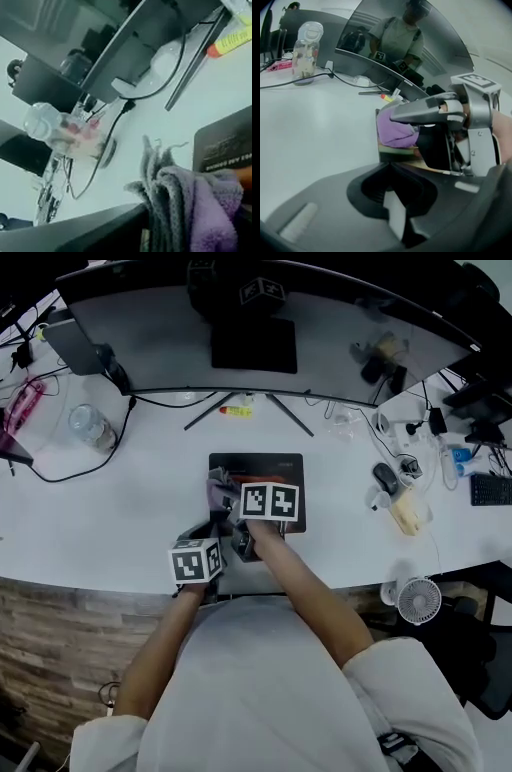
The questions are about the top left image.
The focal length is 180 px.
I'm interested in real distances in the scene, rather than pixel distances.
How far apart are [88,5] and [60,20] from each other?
0.183 ft

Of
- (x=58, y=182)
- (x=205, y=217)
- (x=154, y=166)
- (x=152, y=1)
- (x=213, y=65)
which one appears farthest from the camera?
(x=58, y=182)

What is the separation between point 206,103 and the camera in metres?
0.185

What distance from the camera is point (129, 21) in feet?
0.716

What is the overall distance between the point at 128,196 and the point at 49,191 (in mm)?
1078

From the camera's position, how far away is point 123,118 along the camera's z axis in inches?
17.44

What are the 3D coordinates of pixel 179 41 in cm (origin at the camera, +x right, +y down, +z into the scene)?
(8.8, -15.1, 29.0)

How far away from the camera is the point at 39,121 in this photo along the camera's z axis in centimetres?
33.4

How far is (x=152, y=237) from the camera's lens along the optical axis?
8.4cm

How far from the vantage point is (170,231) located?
0.257 feet

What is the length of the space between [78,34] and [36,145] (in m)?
0.479

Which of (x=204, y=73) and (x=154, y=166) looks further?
(x=204, y=73)

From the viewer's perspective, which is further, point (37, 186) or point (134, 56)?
point (37, 186)

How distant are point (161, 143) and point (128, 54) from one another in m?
0.241

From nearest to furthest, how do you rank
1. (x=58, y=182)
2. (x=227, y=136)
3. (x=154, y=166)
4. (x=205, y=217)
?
(x=205, y=217)
(x=154, y=166)
(x=227, y=136)
(x=58, y=182)

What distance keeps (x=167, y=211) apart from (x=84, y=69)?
0.307 meters

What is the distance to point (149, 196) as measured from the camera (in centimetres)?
9.4

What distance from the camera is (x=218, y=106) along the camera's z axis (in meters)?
0.165

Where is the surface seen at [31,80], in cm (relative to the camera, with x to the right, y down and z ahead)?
(-53.4, -24.2, 99.4)

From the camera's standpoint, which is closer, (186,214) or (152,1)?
(186,214)

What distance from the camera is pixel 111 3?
0.680 ft

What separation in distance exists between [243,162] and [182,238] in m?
0.074

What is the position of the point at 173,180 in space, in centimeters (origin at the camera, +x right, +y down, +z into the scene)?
(2.2, 2.8, 8.6)
